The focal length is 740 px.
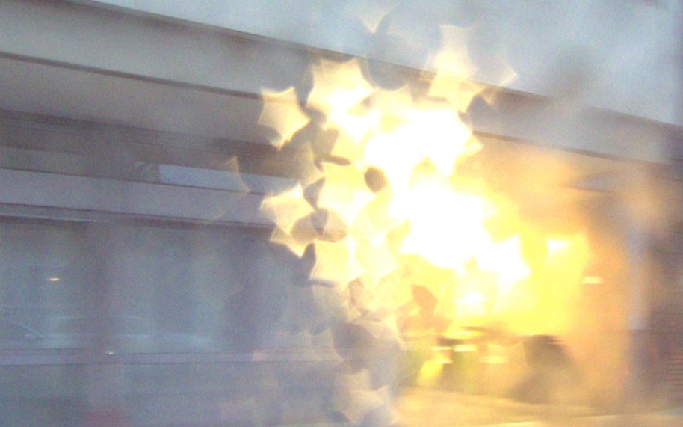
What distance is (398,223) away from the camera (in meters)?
8.75

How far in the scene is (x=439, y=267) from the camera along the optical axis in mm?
14518

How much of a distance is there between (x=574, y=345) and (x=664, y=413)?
1.58m

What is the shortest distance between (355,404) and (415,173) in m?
3.32

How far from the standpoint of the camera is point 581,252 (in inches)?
450

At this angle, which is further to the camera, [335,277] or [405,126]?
[335,277]

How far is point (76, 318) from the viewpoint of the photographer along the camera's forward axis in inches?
274

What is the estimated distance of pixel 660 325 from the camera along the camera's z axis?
10961 mm

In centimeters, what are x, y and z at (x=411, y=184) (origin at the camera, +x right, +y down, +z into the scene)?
(102, -39, 1092)

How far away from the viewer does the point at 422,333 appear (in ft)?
46.0

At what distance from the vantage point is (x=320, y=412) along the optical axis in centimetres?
809

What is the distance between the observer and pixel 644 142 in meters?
8.71

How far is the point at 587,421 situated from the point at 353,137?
450 centimetres

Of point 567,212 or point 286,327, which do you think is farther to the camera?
point 567,212

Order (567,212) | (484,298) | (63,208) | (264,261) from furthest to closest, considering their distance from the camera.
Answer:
(484,298)
(567,212)
(264,261)
(63,208)

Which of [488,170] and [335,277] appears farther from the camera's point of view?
[488,170]

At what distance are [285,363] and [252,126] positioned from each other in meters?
2.52

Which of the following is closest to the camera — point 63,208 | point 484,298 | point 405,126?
point 63,208

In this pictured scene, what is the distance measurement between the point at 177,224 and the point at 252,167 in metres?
1.01

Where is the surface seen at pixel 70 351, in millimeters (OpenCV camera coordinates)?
(-2571, 1255, 6827)

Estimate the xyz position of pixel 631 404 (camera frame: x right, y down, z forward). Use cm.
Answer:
(420, 266, 1058)

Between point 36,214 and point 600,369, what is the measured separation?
817 cm

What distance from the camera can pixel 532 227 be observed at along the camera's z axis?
12.4m
